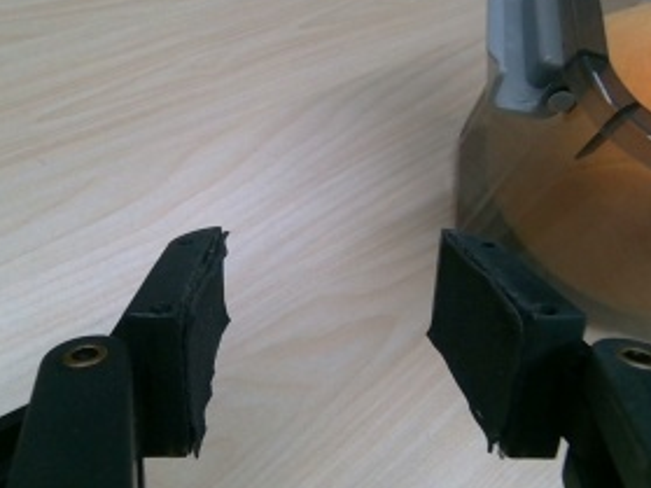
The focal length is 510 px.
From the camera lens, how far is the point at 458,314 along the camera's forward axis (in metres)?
0.096

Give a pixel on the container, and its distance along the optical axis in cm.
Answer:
(612, 197), 19.5 cm

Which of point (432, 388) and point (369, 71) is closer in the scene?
point (432, 388)

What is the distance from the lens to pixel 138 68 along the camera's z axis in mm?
288

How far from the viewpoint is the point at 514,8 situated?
0.689 ft

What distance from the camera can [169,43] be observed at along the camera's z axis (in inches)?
12.00

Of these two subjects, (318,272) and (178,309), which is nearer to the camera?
(178,309)

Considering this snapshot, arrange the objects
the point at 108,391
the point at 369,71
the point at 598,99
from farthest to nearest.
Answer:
the point at 369,71
the point at 598,99
the point at 108,391

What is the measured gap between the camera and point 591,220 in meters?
0.211

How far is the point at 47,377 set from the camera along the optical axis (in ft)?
0.209

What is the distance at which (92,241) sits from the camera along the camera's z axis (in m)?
0.230

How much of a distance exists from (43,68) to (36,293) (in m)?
0.138

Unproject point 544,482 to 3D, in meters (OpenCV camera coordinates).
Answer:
(0.096, 0.105, 0.228)

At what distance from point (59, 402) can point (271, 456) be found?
160 millimetres

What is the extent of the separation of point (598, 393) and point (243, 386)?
0.168 metres

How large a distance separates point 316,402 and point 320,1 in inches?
11.01

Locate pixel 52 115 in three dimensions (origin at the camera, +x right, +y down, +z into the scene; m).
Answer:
(-0.145, -0.068, 0.258)

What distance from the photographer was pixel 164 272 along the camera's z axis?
0.087m
